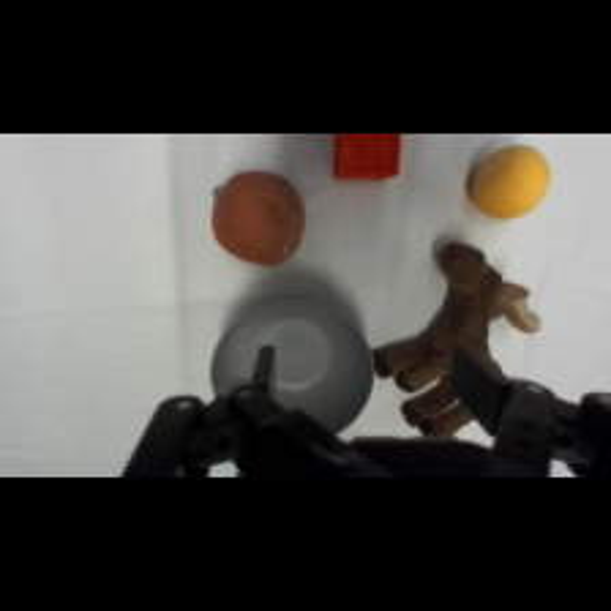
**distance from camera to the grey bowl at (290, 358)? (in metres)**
roughly 0.410 m

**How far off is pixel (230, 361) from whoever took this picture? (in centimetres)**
roughly 38.0 cm

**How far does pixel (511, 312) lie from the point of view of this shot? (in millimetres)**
roughly 344 mm

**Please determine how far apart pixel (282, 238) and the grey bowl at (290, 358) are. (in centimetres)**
roughly 16.3 cm

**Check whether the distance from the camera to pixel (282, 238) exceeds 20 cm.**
yes

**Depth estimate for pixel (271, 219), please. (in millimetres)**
roughly 301 mm

